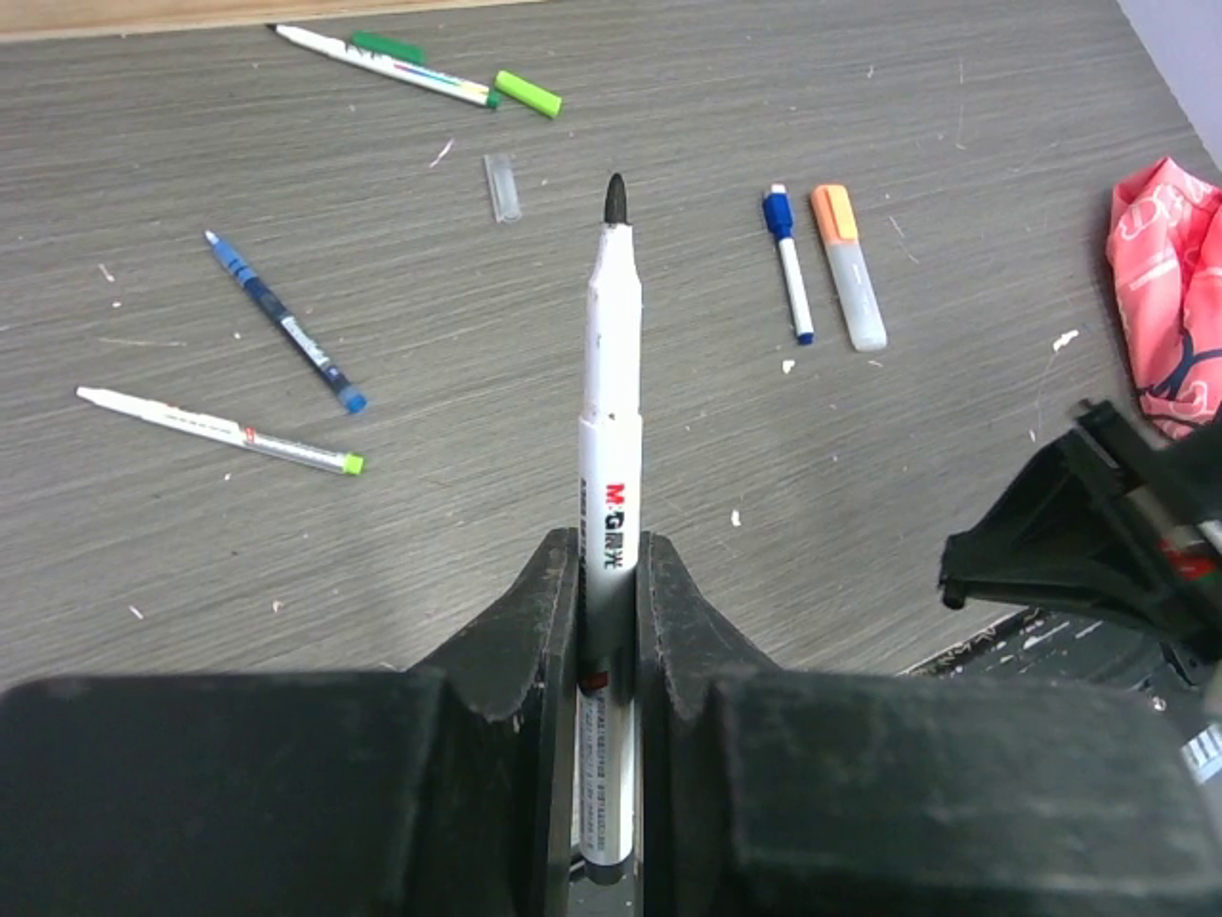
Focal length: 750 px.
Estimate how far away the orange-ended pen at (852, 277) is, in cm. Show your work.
Physical span ≈ 11.6 cm
Endpoints: (826, 186), (873, 351)
Span in the image = √((873 − 826)² + (351 − 186)²) = 172 px
Distance from the camera = focal length × physical span ÷ span in the image = 750 × 11.6 ÷ 172 = 50.6 cm
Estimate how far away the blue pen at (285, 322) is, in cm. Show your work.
Physical span ≈ 12.0 cm
Endpoints: (207, 232), (360, 408)
Span in the image = √((360 − 207)² + (408 − 232)²) = 233 px
Distance from the camera = focal length × physical span ÷ span in the image = 750 × 12.0 ÷ 233 = 38.6 cm
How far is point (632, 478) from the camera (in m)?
0.118
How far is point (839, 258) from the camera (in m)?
0.483
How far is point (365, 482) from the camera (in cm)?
36.6
